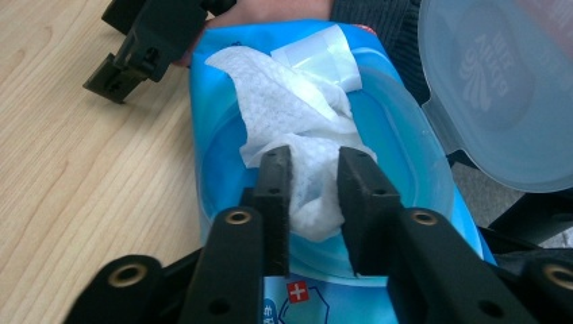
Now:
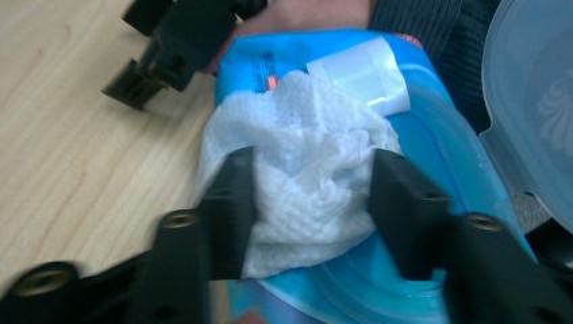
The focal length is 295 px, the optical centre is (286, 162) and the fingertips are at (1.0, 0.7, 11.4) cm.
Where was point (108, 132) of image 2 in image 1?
[90, 124]
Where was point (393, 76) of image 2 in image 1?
[346, 58]
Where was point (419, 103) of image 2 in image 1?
[370, 81]
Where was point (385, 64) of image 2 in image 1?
[339, 48]
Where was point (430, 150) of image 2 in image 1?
[380, 122]
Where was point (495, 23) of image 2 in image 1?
[425, 0]
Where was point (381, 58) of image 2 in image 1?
[336, 43]
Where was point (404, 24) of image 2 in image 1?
[361, 15]
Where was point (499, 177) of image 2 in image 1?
[437, 139]
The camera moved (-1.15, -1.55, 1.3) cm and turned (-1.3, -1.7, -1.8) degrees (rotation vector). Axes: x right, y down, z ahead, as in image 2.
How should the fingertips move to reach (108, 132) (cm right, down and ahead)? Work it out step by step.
In image 1: (90, 124)
Lens distortion: small
With the camera's turn undone = (90, 124) rotated by (1.3, 1.7, 1.8) degrees = (103, 112)
Shift in y = 112 - 132 = -20 px
Pixels from centre = 112 - 162 = -50 px
Depth = (focal length * move down - pixels from centre * move ahead) / shift = (295 * (-1.55) - (-50) * 1.3) / (-20) = (-457.25 - (-65)) / (-20) = -392.25 / (-20) = 19.6 cm
Right of the camera = (x - centre x) * depth / focal length = (108 - 286) * 19.6 / 295 = -11.8 cm
Down from the camera = (y - centre y) * depth / focal length = (132 - 162) * 19.6 / 295 = -2.0 cm
From the fingertips = (right, down, depth) - fingertips = (-11.8, -2.0, 19.6) - (1.0, 0.7, 11.4) = (-12.8, -2.7, 8.2) cm
Is that point where the fingertips would close? no
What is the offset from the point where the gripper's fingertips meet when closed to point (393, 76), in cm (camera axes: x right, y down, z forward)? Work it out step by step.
In image 1: (346, 58)
Lens distortion: small
With the camera's turn undone = (346, 58) rotated by (1.3, 1.7, 1.8) degrees = (359, 52)
Shift in x = 359 - 393 = -34 px
Pixels from centre = 359 - 286 = 73 px
Depth = (focal length * move right - pixels from centre * move ahead) / shift = (295 * (-1.15) - 73 * 1.3) / (-34) = (-339.25 - 94.9) / (-34) = -434.15 / (-34) = 12.8 cm
Right of the camera = (x - centre x) * depth / focal length = (393 - 286) * 12.8 / 295 = 4.6 cm
Down from the camera = (y - centre y) * depth / focal length = (76 - 162) * 12.8 / 295 = -3.7 cm
From the fingertips = (right, down, depth) - fingertips = (4.6, -3.7, 12.8) - (1.0, 0.7, 11.4) = (3.6, -4.4, 1.4) cm
Is that point where the fingertips would close? no
